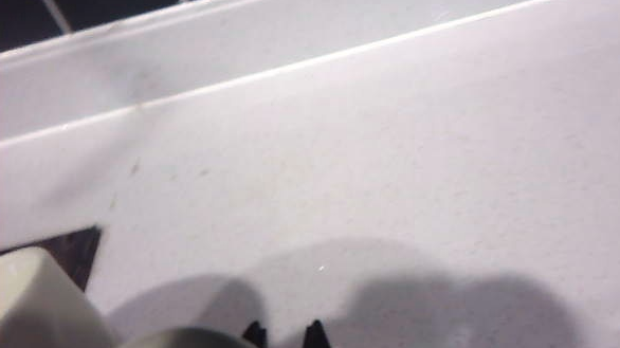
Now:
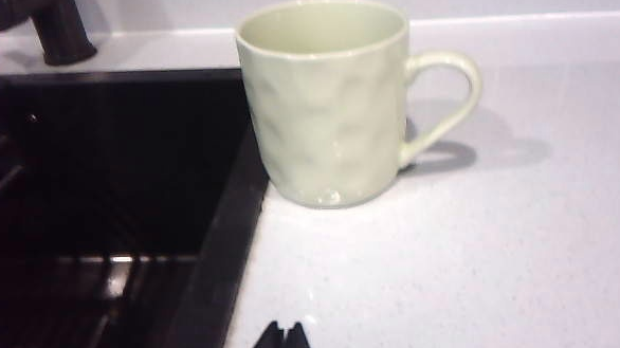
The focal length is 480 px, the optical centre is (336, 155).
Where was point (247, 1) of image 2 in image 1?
[23, 94]
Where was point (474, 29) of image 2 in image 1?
[390, 63]
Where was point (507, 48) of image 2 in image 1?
[446, 105]
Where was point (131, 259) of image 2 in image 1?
out of view
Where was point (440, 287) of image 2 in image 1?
out of view
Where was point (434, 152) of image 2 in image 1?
out of view
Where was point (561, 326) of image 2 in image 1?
out of view
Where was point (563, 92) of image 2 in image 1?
[564, 227]
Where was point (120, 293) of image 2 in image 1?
out of view
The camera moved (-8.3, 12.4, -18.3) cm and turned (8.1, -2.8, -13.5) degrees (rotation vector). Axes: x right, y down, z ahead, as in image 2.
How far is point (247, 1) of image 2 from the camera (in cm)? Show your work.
In image 1: (23, 94)
Lens distortion: small
With the camera's turn undone = (23, 94) rotated by (-8.1, 2.8, 13.5) degrees = (74, 97)
Parallax in x = 74 - 247 = -173 px
Pixels from centre = 74 - 336 = -262 px
Depth = (focal length * move right - pixels from centre * move ahead) / parallax = (480 * (-8.3) - (-262) * (-18.3)) / (-173) = (-3984 - 4794.6) / (-173) = -8778.6 / (-173) = 50.7 cm
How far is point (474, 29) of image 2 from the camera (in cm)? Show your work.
In image 1: (390, 63)
Lens distortion: small
With the camera's turn undone = (390, 63) rotated by (-8.1, 2.8, 13.5) degrees = (425, 149)
Parallax in y = 149 - 29 = 120 px
Pixels from centre = 149 - 155 = -6 px
Depth = (focal length * move down - pixels from centre * move ahead) / parallax = (480 * 12.4 - (-6) * (-18.3)) / 120 = (5952 - 109.8) / 120 = 5842.2 / 120 = 48.7 cm
